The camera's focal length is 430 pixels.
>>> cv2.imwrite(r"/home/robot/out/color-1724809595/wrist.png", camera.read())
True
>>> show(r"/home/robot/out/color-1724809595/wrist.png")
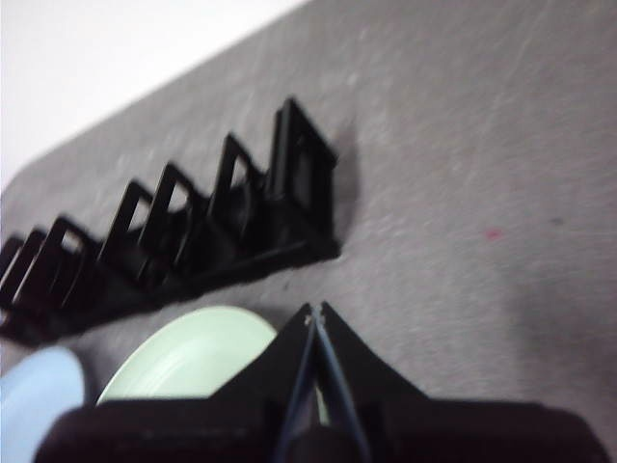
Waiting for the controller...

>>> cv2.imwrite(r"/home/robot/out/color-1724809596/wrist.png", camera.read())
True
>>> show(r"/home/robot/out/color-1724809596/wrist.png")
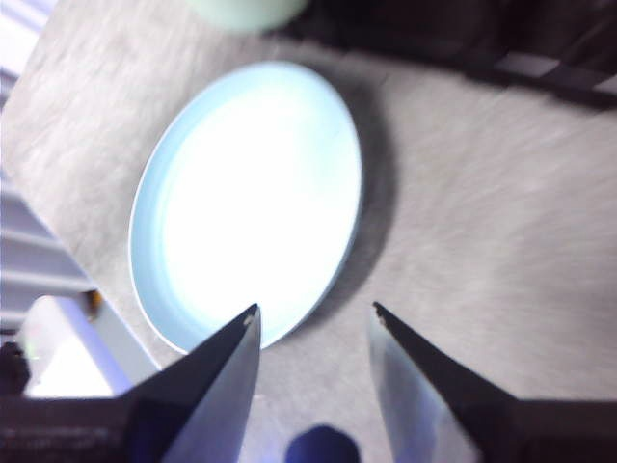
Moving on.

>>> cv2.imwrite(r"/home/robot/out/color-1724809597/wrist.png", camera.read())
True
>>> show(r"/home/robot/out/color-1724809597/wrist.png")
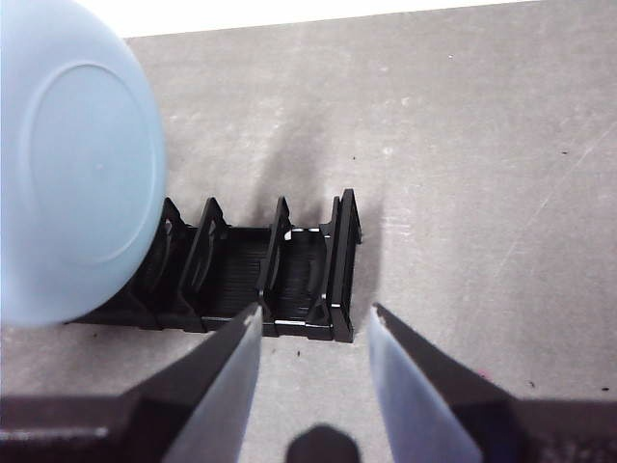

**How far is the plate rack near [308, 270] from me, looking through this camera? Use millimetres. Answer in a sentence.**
The distance from the camera to the plate rack near [308, 270] comes out to 435 millimetres.

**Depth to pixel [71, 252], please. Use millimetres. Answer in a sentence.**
From where the picture was taken, pixel [71, 252] is about 253 millimetres away.

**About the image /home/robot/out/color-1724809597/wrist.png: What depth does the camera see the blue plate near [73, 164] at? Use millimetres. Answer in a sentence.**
The depth of the blue plate near [73, 164] is 252 millimetres.

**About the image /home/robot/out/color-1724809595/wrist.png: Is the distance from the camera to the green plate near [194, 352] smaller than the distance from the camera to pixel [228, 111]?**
yes

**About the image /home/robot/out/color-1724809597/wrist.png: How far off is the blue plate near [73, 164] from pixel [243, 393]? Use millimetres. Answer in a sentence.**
Taking depth into account, pixel [243, 393] and the blue plate near [73, 164] are 205 millimetres apart.

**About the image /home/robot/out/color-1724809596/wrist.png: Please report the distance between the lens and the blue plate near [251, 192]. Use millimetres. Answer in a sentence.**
The depth at the blue plate near [251, 192] is 316 millimetres.

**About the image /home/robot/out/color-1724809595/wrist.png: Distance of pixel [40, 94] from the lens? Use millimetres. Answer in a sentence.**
Pixel [40, 94] sits 826 millimetres from the camera.

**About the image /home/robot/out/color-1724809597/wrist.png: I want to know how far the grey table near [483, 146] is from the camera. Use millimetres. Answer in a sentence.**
Relative to the camera, the grey table near [483, 146] sits at a depth of 484 millimetres.

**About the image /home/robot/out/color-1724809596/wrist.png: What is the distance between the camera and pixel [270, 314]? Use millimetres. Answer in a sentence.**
The distance from the camera to pixel [270, 314] comes out to 271 millimetres.

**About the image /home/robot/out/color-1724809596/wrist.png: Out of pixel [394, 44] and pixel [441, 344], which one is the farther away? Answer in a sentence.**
Of the pair pixel [394, 44] and pixel [441, 344], the one farther out is pixel [394, 44].

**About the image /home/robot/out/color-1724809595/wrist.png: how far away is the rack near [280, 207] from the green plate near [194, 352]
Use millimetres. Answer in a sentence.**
The estimated distance from the rack near [280, 207] to the green plate near [194, 352] is 146 millimetres.

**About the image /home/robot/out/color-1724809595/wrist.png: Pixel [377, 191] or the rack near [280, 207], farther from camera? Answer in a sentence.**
Between pixel [377, 191] and the rack near [280, 207], the more distant from the lens is pixel [377, 191].

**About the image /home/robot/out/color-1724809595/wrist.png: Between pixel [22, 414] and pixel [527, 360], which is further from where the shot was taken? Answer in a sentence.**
Out of pixel [527, 360] and pixel [22, 414], the one further from the camera is pixel [22, 414].

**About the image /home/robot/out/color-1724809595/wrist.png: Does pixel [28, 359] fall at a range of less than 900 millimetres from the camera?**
yes

